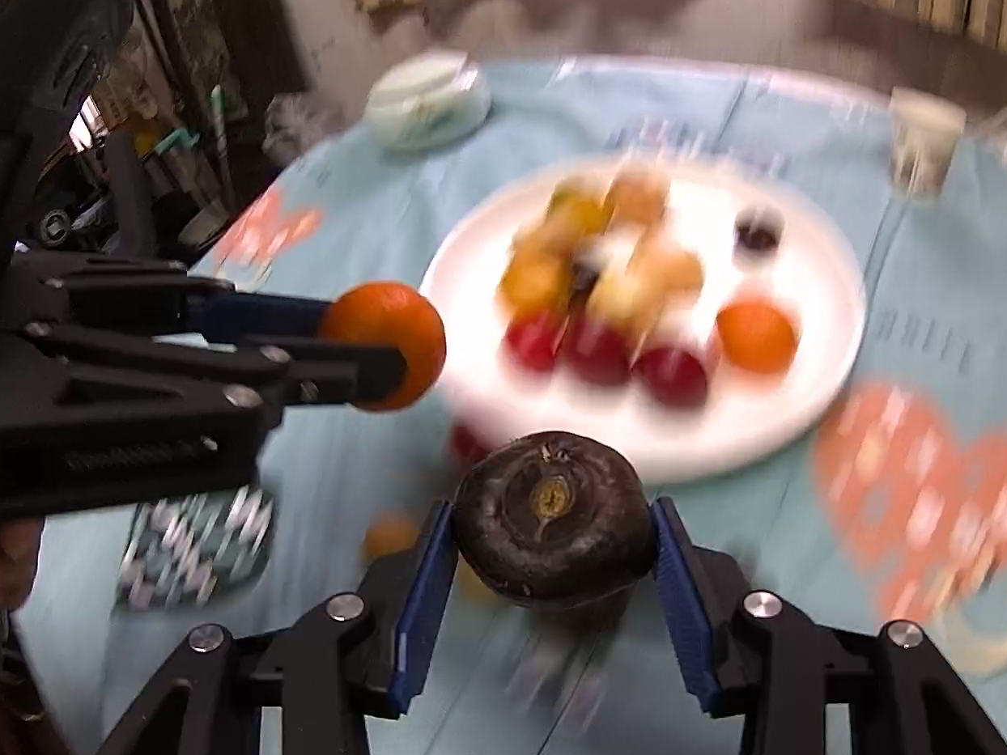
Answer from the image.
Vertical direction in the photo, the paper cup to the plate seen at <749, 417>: down.
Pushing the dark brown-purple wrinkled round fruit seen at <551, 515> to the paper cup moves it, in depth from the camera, farther
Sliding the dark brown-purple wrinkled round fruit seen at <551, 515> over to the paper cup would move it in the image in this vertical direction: up.
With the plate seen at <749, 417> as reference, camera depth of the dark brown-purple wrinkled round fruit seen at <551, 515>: closer.
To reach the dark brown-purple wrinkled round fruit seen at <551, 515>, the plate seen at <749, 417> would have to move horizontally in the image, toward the left.
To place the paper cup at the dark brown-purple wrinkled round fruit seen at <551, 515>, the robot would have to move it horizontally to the left in the image.
